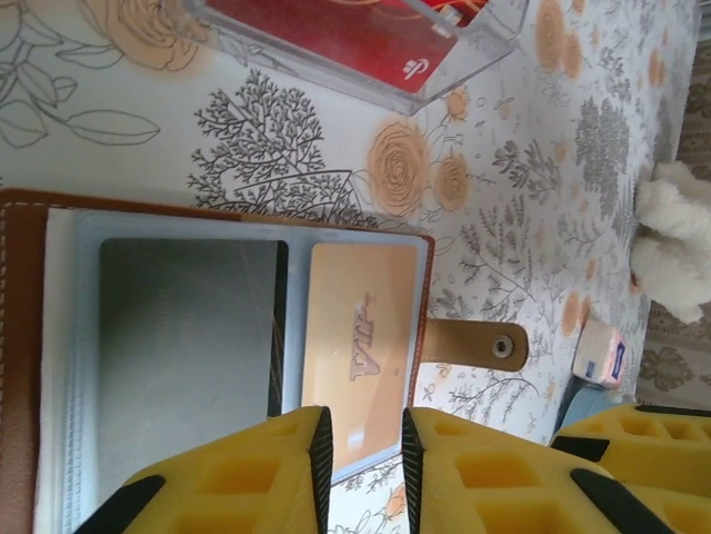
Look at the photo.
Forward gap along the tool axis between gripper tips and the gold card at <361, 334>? ~68 millimetres
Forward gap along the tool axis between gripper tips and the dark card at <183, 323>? ~27 millimetres
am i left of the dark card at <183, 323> no
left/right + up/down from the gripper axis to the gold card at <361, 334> 1 millimetre left and 23 millimetres down
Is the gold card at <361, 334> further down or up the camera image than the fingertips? up
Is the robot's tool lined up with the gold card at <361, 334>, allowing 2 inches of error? yes
